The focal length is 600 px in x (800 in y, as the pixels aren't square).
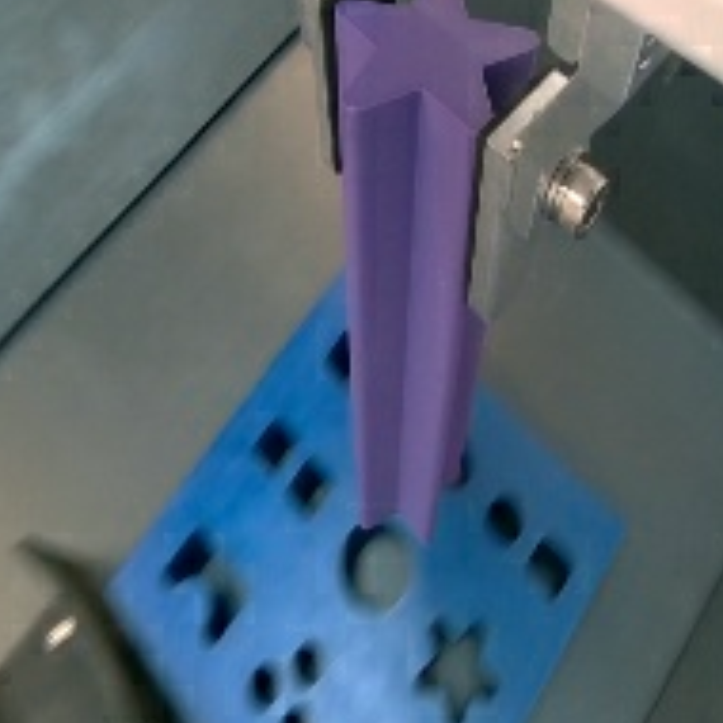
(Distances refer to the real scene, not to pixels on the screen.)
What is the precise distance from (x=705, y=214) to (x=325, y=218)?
0.29 metres

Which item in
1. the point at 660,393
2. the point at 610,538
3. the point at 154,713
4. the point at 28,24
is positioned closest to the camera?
the point at 610,538

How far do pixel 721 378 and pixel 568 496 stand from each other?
15.5 cm

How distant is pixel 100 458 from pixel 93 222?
0.15 meters

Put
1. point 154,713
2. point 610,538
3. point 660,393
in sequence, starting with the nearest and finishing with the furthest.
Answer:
point 610,538, point 154,713, point 660,393

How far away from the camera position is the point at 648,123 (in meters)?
0.40

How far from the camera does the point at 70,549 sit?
45.0 cm

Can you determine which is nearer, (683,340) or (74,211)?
(683,340)

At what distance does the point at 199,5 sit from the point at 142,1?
1.88 inches

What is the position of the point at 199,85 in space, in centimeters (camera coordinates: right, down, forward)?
(-14.6, -18.7, 53.5)

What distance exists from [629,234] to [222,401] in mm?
334

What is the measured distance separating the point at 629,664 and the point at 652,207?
0.24m

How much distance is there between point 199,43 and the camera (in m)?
0.53

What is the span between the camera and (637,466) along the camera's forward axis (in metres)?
0.41

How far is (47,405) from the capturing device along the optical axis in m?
0.49

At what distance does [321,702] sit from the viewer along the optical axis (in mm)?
351

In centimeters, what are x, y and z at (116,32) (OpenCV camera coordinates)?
(-20.8, -21.0, 50.4)

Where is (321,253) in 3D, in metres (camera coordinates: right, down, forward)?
(-0.032, -0.068, 0.493)

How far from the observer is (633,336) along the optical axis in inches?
17.18

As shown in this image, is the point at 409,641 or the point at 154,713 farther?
the point at 154,713

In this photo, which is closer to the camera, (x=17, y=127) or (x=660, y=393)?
(x=660, y=393)

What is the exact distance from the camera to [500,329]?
45.2 cm

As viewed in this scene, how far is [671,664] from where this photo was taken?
374 millimetres
